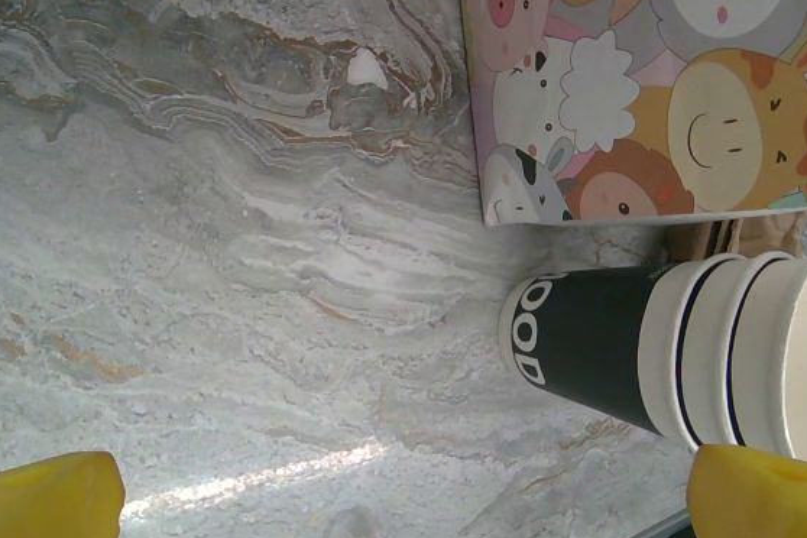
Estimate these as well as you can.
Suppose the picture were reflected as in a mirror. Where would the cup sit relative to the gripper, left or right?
left
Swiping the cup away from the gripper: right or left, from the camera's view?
right
